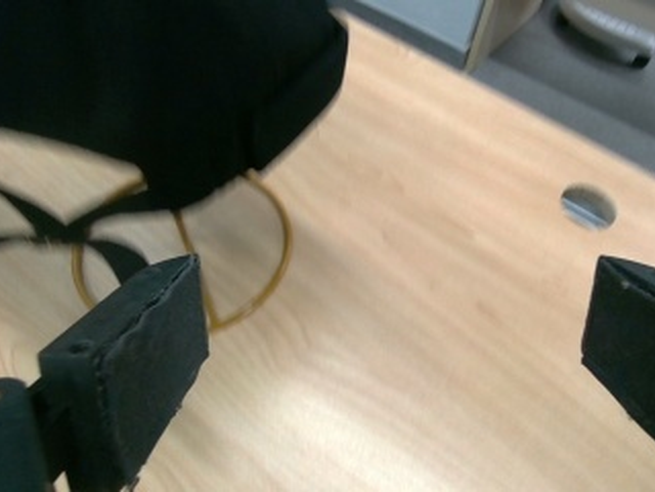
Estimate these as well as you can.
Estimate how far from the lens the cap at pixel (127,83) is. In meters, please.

0.155 m

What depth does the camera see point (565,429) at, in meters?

0.274 m

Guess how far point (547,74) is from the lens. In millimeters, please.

1535 mm

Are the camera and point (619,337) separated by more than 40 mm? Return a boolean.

true

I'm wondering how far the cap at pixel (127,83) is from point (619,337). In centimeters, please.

16.0 cm

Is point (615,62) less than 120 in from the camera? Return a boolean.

true

